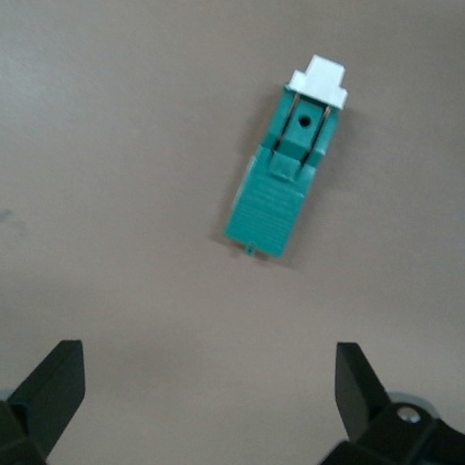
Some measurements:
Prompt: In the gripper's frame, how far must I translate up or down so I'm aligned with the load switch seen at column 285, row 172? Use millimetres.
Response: up: 72 millimetres

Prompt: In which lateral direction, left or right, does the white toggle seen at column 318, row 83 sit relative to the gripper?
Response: right

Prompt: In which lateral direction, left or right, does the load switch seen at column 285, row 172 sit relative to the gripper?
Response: right

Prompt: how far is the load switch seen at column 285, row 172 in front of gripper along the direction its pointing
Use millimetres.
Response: 136 millimetres

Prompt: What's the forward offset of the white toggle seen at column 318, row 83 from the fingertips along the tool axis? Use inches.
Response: 5.1 inches

